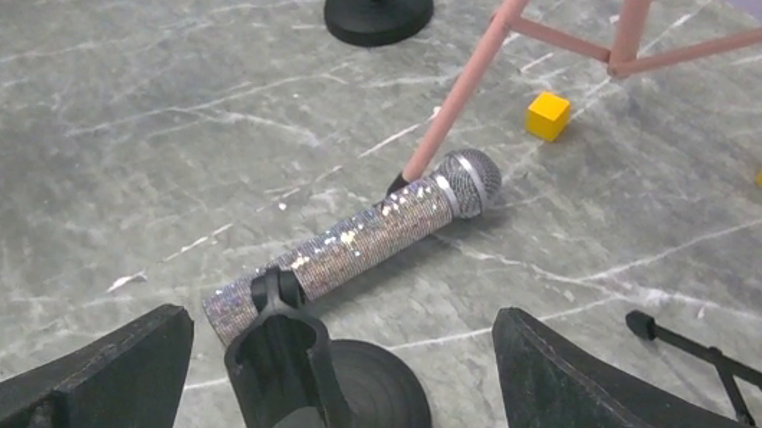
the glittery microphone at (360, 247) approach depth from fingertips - 0.197 m
